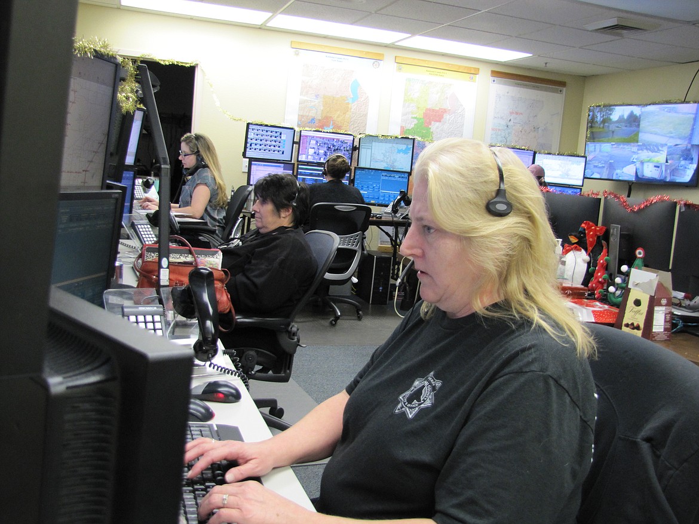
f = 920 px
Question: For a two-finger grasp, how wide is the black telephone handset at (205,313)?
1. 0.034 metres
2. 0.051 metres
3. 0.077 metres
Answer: 2

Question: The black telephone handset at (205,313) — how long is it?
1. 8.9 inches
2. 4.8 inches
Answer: 1

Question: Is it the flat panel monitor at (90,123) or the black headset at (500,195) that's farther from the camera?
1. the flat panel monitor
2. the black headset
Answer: 1

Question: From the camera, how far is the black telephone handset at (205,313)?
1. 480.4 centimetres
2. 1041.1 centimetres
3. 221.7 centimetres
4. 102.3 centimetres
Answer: 3

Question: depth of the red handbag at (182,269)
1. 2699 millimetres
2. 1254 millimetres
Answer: 1

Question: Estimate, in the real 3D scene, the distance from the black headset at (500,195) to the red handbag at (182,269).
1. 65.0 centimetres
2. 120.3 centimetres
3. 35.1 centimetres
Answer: 2

